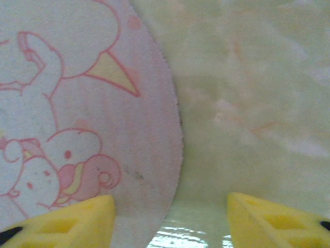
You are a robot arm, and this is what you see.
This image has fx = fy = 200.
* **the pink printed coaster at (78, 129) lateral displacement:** left: 4 cm
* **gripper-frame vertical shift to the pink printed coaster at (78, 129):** up: 3 cm
